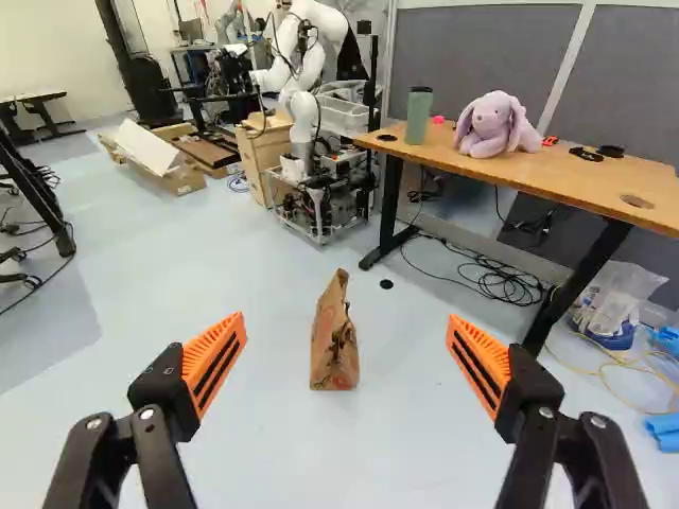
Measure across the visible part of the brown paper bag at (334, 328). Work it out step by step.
Physical span ≈ 42.8 cm
Opposite edges: (334, 275), (334, 389)
Span in the image = 389 - 275 = 114 px
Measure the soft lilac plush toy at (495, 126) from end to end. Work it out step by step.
Physical span ≈ 18.5 cm
Opposite edges: (492, 93), (499, 153)
Span in the image = √((499 - 492)² + (153 - 93)²) = 60 px
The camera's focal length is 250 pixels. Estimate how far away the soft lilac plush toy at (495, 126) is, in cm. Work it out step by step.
Distance = focal length × physical span / span in the image = 250 × 18.5 / 60 = 77.1 cm
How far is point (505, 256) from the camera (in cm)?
148.1
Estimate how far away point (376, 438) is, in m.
0.841
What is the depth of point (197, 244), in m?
1.656
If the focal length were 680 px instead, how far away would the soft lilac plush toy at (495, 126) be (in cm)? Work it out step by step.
Distance = focal length × physical span / span in the image = 680 × 18.5 / 60 = 209.7 cm
